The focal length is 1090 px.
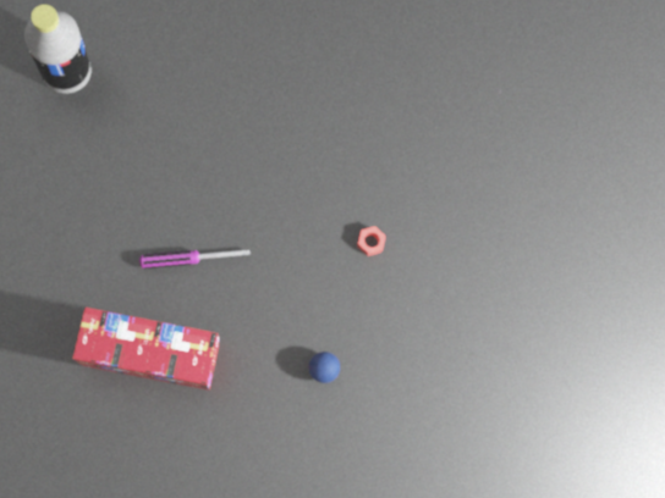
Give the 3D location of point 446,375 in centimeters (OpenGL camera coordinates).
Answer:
(14.9, -16.5, -142.1)

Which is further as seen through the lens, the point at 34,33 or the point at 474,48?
the point at 474,48

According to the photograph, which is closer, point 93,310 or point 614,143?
point 93,310

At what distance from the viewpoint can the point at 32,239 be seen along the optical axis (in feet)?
4.620

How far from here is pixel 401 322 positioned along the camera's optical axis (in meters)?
1.430

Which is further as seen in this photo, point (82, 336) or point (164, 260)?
point (164, 260)

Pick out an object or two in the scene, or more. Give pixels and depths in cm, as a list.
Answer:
- box (147, 348): 130.2 cm
- ball (324, 366): 136.9 cm
- screwdriver (181, 258): 140.3 cm
- bottle (58, 49): 132.4 cm

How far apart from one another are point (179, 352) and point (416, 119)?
462 millimetres

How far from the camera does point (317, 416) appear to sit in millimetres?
1395

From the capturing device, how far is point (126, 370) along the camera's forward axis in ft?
4.327

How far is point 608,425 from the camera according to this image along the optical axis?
1427mm

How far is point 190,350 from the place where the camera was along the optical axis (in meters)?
1.306

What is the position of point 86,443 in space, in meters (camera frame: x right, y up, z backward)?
(-0.307, -0.243, -1.363)

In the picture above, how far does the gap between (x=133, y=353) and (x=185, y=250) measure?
17.3 centimetres

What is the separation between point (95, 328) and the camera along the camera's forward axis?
1.301 meters

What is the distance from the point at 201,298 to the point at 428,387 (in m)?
0.316

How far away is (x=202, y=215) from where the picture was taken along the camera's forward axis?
1.435 m

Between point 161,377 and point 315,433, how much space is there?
212 millimetres
